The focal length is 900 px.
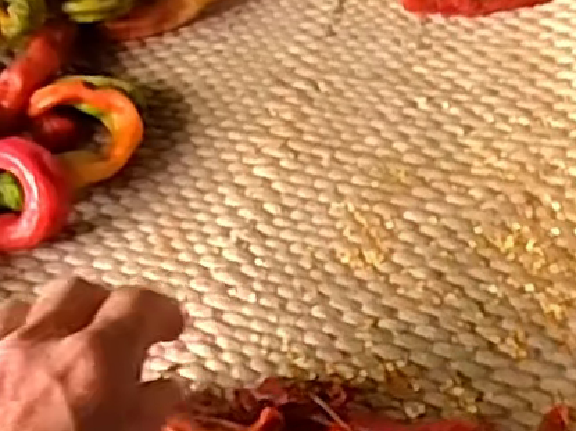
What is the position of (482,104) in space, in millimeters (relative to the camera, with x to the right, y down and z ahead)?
(115, -66, 540)

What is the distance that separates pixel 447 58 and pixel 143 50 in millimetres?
193

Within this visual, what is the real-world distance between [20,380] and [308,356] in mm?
184

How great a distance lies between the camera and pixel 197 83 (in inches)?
21.73

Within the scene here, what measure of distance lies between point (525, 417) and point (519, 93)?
0.222m

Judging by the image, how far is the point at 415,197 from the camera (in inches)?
19.15

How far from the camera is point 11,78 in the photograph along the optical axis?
511 millimetres

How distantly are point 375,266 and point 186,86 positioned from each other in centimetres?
17.8

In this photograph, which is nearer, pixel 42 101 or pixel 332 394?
pixel 332 394

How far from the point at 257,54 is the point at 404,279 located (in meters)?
0.197

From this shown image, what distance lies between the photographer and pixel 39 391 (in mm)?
257

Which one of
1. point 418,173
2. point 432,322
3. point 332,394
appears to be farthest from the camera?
point 418,173

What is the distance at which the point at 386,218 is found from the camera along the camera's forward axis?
0.475 metres

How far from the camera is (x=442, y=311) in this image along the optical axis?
43.6cm

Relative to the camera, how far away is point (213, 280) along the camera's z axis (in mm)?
448

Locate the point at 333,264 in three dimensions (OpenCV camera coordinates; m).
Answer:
(0.023, 0.024, 0.455)

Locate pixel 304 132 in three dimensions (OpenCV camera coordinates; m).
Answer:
(0.009, -0.048, 0.517)

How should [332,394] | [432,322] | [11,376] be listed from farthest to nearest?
[432,322], [332,394], [11,376]

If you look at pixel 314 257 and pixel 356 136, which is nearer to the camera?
pixel 314 257

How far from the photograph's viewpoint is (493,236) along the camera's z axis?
0.469 meters

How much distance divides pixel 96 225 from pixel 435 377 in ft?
0.635

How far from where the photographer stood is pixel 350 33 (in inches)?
23.00

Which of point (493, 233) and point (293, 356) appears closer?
point (293, 356)
